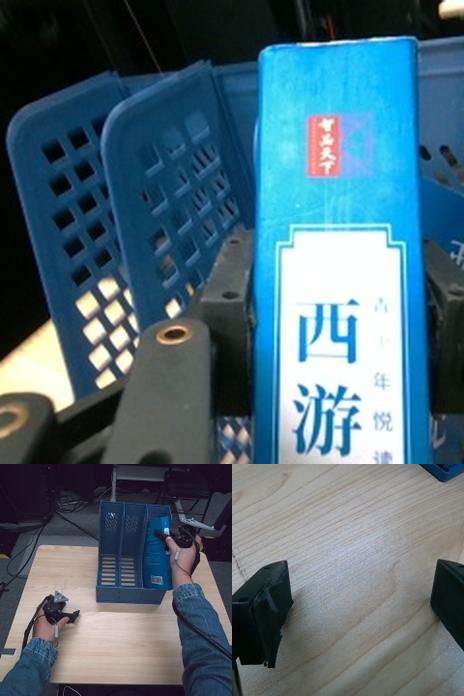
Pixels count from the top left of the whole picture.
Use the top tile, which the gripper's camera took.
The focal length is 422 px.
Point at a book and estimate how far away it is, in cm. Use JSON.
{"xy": [335, 194], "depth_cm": 8.0}
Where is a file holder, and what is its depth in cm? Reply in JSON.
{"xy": [173, 204], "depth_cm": 21.7}
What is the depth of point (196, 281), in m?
0.24
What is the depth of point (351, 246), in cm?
7.9
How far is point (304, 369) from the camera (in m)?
0.08
